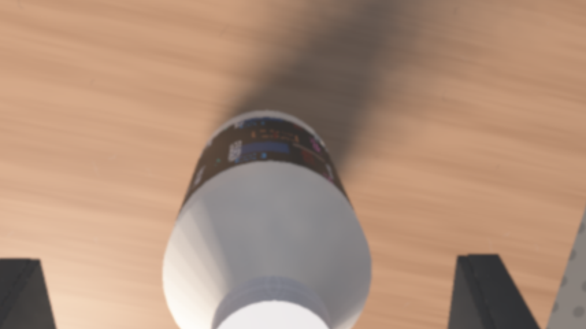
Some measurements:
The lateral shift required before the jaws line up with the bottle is two millimetres right.
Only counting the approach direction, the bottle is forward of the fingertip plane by twenty-two millimetres.
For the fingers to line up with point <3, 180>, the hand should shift one hundred twenty-two millimetres left.
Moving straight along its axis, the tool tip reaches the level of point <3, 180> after one hundred thirty-seven millimetres.
